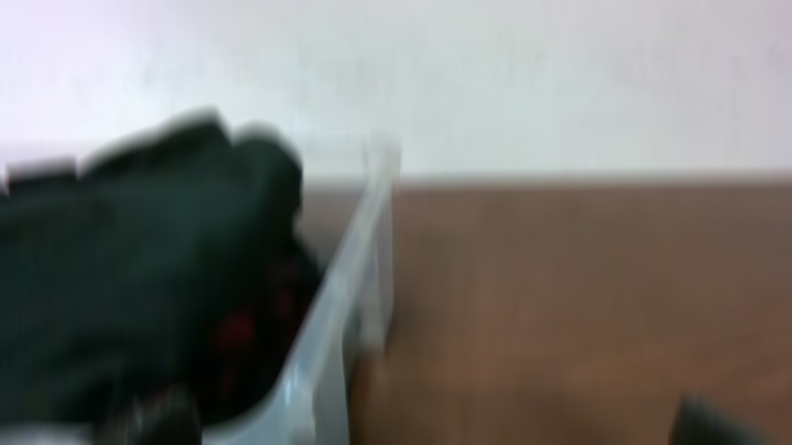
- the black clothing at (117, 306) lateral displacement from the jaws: 0.121 metres left
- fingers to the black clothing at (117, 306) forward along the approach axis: 0.083 metres
